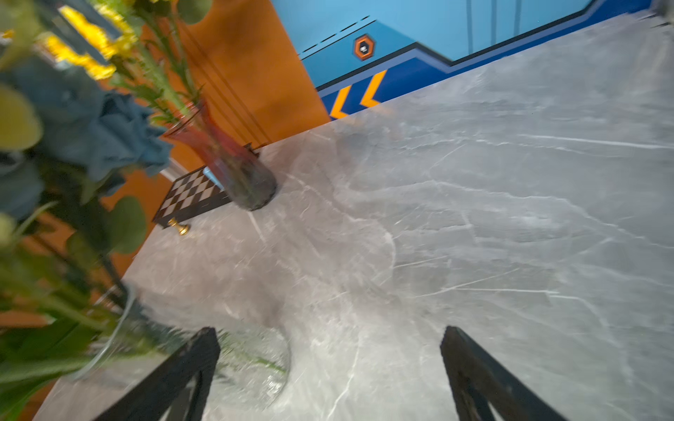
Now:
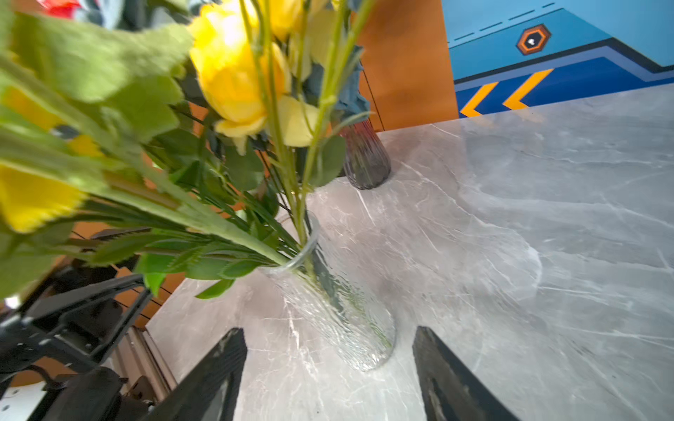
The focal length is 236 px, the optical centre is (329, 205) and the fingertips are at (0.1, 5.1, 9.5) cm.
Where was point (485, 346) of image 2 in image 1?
[361, 337]
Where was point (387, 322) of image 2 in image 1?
[280, 348]
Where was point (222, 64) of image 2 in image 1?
out of view
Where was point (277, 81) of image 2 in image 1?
out of view
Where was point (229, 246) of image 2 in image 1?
out of view
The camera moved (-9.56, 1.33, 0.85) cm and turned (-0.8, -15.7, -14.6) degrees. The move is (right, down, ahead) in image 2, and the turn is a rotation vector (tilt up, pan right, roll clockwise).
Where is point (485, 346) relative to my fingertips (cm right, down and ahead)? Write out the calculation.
In image 1: (361, 337)
Lens distortion: small
With the camera's turn undone = (361, 337) rotated by (0.8, 15.7, 14.6) degrees = (393, 353)
Parallax in x = 393 - 485 = -92 px
Pixels from centre = 393 - 329 = 64 px
Depth = (focal length · move right - pixels from centre · move ahead) / parallax = (236 · (-9.56) - 64 · 0.85) / (-92) = (-2256.16 - 54.4) / (-92) = -2310.56 / (-92) = 25.1 cm
Right of the camera ≈ 16.6 cm
Down from the camera ≈ 14.0 cm
Offset = (right, down, depth) - fingertips = (16.6, 14.0, 25.1) - (0.1, 5.1, 9.5) = (16.5, 8.9, 15.6) cm
Between the fingers? no
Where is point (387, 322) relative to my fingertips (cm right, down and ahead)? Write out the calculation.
In image 1: (280, 348)
Lens distortion: small
With the camera's turn undone = (280, 348) rotated by (0.8, 15.7, 14.6) degrees = (312, 330)
Parallax in x = 312 - 387 = -75 px
Pixels from centre = 312 - 329 = -17 px
Depth = (focal length · move right - pixels from centre · move ahead) / parallax = (236 · (-9.56) - (-17) · 0.85) / (-75) = (-2256.16 - (-14.45)) / (-75) = -2241.71 / (-75) = 29.9 cm
Right of the camera ≈ 7.4 cm
Down from the camera ≈ 13.9 cm
Offset = (right, down, depth) - fingertips = (7.4, 13.9, 29.9) - (0.1, 5.1, 9.5) = (7.3, 8.8, 20.4) cm
Between the fingers? no
